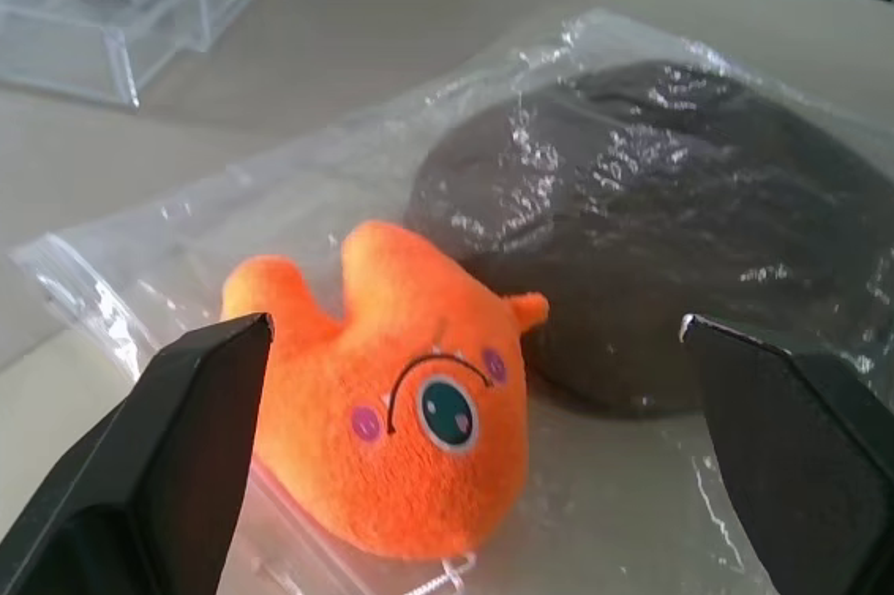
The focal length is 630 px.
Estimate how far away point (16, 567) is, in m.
0.056
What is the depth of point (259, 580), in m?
0.153
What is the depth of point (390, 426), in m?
0.144
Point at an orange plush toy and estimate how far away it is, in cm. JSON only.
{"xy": [390, 430], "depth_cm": 14.4}
